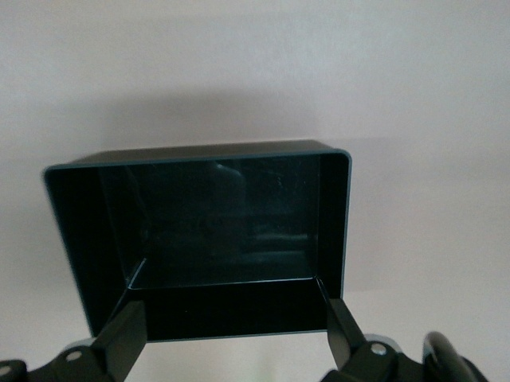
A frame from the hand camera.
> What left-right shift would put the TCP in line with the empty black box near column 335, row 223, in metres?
right: 0.106 m
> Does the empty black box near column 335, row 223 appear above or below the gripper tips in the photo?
above
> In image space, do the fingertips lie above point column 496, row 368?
yes
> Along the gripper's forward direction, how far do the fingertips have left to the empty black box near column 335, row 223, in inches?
8.1 in
